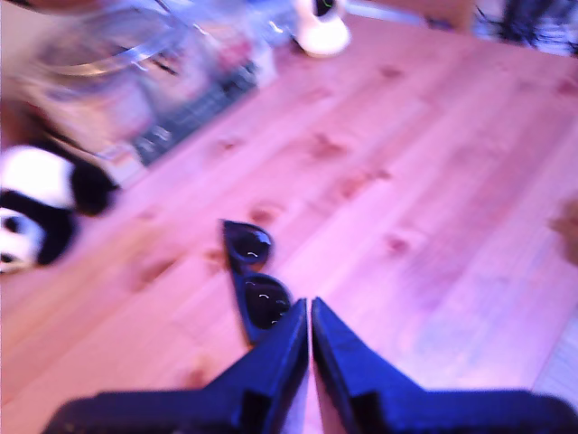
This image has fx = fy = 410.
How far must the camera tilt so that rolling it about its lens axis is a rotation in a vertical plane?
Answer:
46°
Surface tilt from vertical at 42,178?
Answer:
48°
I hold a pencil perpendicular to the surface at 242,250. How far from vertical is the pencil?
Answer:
22°
